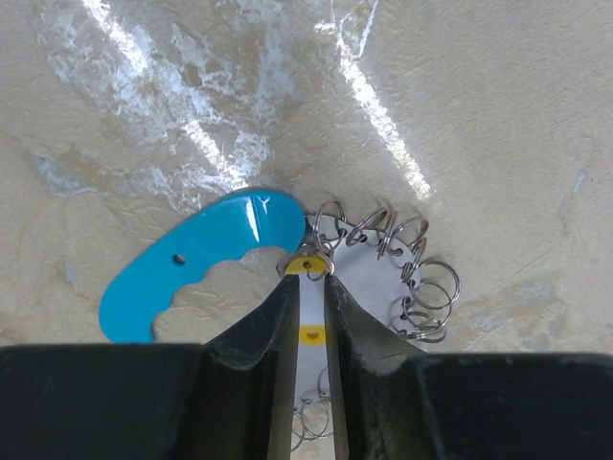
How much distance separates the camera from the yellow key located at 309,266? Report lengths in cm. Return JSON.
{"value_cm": 17.5}
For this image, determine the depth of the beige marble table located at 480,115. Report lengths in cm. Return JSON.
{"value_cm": 15.3}
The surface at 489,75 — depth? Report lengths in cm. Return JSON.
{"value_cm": 14.7}
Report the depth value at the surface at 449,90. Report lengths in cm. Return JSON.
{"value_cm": 14.8}
